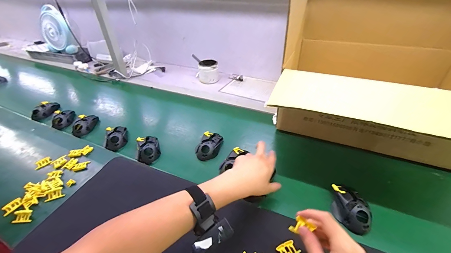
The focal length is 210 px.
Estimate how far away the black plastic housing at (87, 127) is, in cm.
78.9
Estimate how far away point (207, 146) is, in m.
0.65
